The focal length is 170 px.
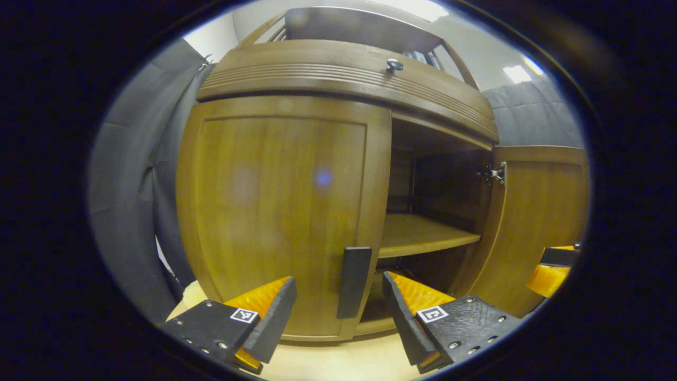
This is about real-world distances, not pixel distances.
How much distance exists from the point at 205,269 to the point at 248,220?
11.8 centimetres

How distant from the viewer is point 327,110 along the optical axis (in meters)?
0.171

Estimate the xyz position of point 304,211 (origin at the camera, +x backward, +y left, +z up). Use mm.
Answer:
(-177, 36, -23)

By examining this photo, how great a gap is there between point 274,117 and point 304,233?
0.493 ft

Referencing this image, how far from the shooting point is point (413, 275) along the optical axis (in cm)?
50.0

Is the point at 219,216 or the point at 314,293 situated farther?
the point at 314,293

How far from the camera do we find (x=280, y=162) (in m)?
0.165

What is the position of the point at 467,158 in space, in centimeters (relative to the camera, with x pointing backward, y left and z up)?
(-32.2, -32.3, 9.7)

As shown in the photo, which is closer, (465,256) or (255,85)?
(255,85)

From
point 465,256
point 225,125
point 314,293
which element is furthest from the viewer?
point 465,256

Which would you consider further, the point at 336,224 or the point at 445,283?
the point at 445,283

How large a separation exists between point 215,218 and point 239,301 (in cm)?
11.5

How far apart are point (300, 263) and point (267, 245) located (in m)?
0.047

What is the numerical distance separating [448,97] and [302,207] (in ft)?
1.069

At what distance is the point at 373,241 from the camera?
0.197m

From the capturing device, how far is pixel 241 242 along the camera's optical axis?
0.165m

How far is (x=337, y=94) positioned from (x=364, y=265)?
23.9 cm

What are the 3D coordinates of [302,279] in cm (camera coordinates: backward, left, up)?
(-18.5, 4.5, -12.4)

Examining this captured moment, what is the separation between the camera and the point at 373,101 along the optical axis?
198 mm

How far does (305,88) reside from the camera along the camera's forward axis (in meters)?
0.174

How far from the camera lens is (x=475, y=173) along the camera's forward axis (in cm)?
29.9

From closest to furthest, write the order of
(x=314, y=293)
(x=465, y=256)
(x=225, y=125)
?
(x=225, y=125) < (x=314, y=293) < (x=465, y=256)

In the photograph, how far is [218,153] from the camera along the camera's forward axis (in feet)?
0.485
